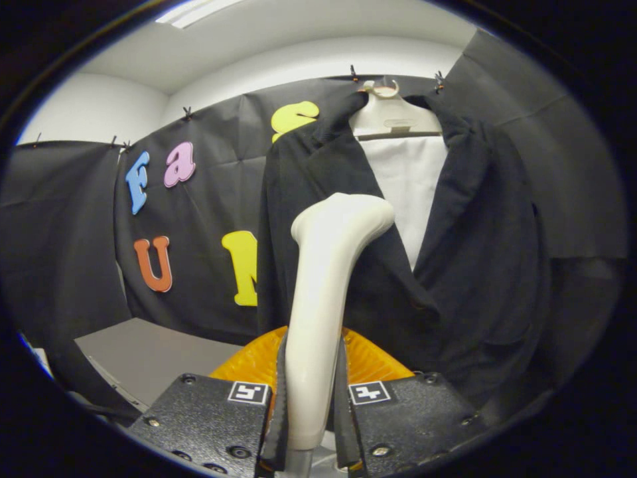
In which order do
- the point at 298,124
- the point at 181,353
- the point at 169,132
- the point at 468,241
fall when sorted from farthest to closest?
the point at 169,132 > the point at 298,124 > the point at 181,353 > the point at 468,241

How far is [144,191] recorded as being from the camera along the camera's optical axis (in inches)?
31.36

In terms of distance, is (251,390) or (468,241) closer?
(251,390)

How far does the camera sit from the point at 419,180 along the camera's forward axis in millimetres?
241

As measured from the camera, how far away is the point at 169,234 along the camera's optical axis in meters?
0.800

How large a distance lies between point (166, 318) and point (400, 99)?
1365mm

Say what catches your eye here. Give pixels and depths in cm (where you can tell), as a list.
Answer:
- dark suit jacket (481, 252): 20.7 cm
- grey tabletop (149, 355)
- pale hanger (391, 113)
- cream-white garment steamer (325, 285): 12.5 cm

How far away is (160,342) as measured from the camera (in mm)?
393

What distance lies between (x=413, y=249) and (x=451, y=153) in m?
0.153

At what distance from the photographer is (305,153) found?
0.901ft

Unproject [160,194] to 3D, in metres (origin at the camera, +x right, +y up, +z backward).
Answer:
(-0.745, 0.244, -0.784)

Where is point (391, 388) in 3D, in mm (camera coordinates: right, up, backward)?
(29, -67, -60)

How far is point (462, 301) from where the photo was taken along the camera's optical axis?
210 millimetres

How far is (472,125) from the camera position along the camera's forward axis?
0.660ft

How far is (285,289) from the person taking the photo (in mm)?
306

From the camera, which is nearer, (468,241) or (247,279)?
(468,241)

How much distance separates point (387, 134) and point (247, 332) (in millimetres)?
879

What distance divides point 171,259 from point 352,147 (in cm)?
94.6
